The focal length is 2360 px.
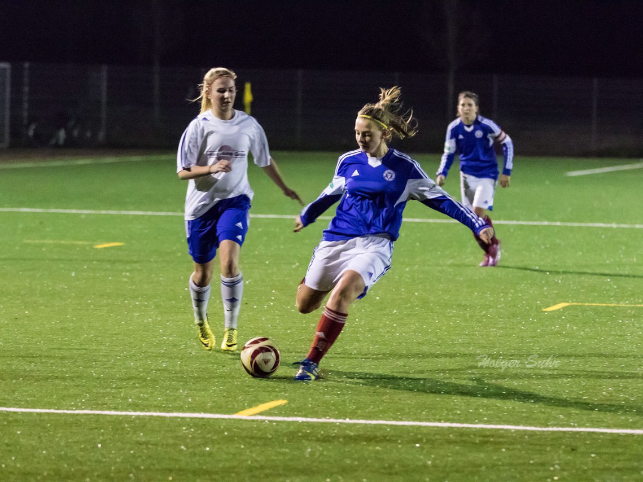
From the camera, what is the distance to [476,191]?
26630mm

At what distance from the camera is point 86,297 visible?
816 inches

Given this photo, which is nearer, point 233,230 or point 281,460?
point 281,460

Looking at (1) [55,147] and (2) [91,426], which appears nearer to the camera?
(2) [91,426]

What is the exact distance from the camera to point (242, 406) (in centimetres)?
1300

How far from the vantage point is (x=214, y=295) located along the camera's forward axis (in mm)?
21601

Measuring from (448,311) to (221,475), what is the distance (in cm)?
928

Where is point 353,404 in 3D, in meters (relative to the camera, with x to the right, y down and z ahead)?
(0.18, 0.91, 13.13)

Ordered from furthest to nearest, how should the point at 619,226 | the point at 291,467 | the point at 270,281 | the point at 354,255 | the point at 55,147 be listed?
the point at 55,147 → the point at 619,226 → the point at 270,281 → the point at 354,255 → the point at 291,467

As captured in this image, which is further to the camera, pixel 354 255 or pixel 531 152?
pixel 531 152

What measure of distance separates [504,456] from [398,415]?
5.14 feet

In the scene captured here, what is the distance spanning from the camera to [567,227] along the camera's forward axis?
3345 cm

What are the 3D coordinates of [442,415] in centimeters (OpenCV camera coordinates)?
(65, 94, 1271)

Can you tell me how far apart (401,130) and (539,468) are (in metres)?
4.33

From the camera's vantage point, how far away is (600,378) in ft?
48.0

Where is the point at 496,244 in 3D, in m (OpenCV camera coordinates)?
(1.89, 0.04, 25.49)

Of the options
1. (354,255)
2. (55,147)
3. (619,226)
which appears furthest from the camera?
(55,147)

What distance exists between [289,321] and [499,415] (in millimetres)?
6030

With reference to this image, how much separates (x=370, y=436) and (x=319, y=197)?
131 inches

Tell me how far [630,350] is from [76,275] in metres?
8.42

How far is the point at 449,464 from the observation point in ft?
35.9

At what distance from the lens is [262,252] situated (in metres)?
27.5

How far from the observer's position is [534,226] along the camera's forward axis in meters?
33.7
